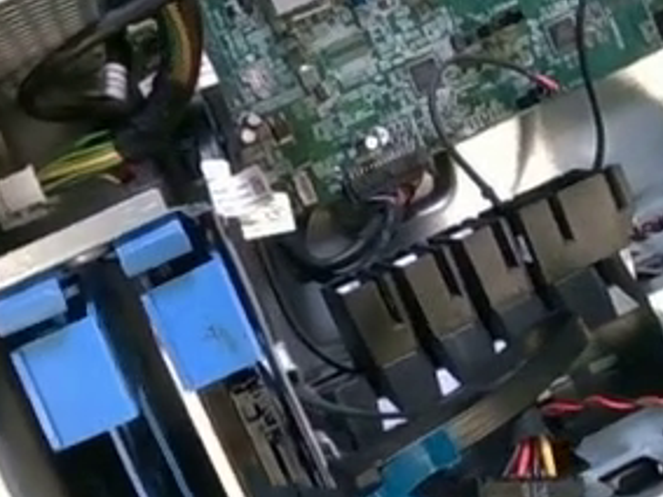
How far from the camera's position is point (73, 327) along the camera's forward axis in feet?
0.69

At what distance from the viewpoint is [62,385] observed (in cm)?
20.8

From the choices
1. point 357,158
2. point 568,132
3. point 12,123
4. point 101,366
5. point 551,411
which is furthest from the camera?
point 568,132

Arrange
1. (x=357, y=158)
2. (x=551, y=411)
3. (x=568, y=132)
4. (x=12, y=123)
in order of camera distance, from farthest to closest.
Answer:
(x=568, y=132) → (x=357, y=158) → (x=12, y=123) → (x=551, y=411)

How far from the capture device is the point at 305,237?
36.1 centimetres

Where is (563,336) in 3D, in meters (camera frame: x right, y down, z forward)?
(0.054, 0.021, 0.226)

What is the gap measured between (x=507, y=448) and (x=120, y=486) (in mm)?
106

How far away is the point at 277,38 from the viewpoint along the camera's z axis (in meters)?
0.36

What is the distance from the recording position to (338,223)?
36.4 centimetres

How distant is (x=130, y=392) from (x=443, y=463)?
0.246ft

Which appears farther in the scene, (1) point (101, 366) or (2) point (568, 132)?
(2) point (568, 132)

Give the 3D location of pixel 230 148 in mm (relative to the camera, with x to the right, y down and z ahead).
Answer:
(-33, -33, 301)

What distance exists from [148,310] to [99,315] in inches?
0.68

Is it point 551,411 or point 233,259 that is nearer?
point 233,259

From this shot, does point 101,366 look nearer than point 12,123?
Yes

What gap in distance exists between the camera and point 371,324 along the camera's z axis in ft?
0.96

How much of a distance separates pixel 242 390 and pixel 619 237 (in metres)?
0.15

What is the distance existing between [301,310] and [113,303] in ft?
0.45

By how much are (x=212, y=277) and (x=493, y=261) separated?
0.12 metres

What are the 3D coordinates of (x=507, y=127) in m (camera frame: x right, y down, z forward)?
(0.071, -0.050, 0.392)

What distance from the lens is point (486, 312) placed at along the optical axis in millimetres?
301

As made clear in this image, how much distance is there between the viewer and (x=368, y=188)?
0.36 meters

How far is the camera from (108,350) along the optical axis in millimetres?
212
